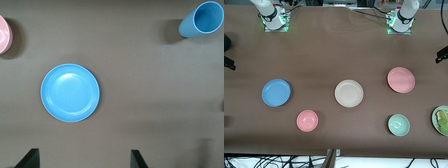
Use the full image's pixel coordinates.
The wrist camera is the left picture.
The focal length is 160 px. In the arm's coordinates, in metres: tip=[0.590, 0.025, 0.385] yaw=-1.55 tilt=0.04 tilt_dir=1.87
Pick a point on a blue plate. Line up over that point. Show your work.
Blue plate: pixel (70, 92)
Spot straight below the gripper: (96, 100)
Error right in the picture ≈ -0.088 m
Error up in the picture ≈ 0.027 m
Picture right, in the arm's axes = (cos(yaw), sin(yaw)) = (cos(-1.55), sin(-1.55)) = (0.021, -1.000)
Picture up, in the arm's axes = (-sin(yaw), cos(yaw)) = (1.000, 0.021)
Move = error right · picture right + error up · picture up = -0.088 · (0.021, -1.000) + 0.027 · (1.000, 0.021) = (0.025, 0.089) m
New position = tip + move = (0.590, 0.025) + (0.025, 0.089) = (0.615, 0.114) m
Distance to move = √(0.025² + 0.089²) = 0.092 m
Already lined up (within 0.02 m)? 0.092 ≥ 0.02, so no
